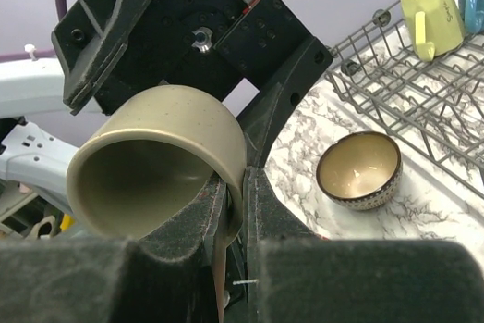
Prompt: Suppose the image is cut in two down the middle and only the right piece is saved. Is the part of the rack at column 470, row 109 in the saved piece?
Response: yes

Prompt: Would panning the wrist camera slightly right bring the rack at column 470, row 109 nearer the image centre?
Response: yes

